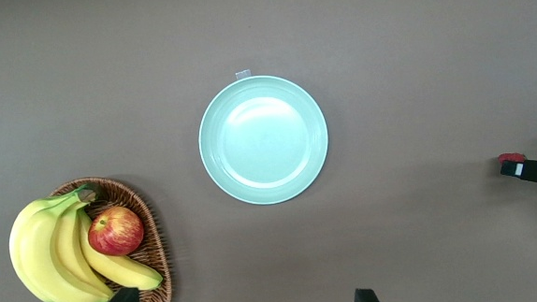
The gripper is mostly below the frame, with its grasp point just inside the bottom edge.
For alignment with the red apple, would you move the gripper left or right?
The answer is left.
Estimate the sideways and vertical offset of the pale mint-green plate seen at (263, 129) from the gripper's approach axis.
Move 0.3 centimeters to the left and 7.3 centimeters up.
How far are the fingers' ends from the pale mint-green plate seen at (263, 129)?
Estimated at 42.3 centimeters.
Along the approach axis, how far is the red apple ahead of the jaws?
Still 36.0 centimeters.
